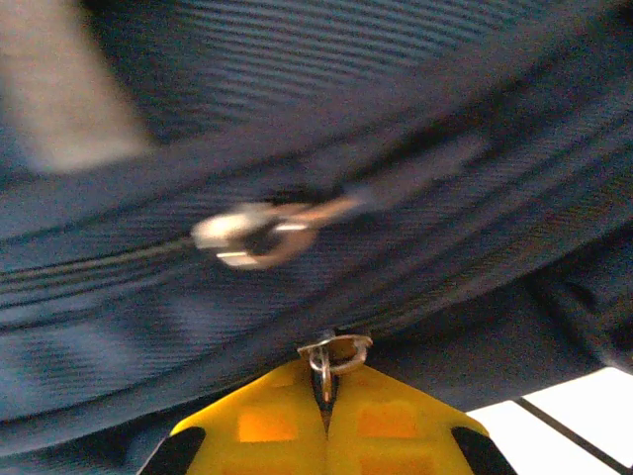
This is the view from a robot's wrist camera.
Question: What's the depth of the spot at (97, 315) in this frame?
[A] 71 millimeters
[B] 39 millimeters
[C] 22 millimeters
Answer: A

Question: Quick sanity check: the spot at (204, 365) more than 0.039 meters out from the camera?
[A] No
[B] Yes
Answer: B

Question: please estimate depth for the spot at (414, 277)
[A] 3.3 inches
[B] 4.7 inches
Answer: A

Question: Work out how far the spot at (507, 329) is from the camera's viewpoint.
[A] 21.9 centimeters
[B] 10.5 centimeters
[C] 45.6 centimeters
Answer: B

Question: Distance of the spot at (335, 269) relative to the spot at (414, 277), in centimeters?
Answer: 1.9 centimeters

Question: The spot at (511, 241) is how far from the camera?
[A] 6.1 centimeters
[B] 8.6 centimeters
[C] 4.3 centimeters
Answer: B

